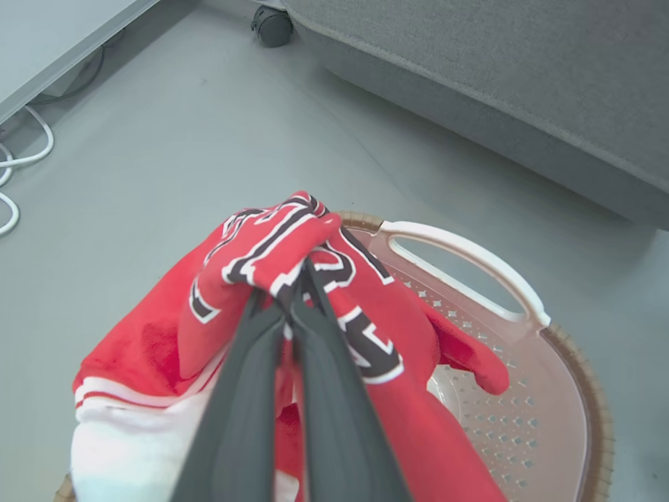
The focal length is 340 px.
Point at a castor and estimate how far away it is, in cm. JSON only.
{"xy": [272, 24], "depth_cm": 52.1}
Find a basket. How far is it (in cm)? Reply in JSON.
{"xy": [590, 390], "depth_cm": 17.8}
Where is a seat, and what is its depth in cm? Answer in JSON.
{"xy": [548, 84], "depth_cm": 26.7}
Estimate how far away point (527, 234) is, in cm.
38.5
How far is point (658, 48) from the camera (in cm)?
20.8
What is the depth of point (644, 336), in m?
0.330
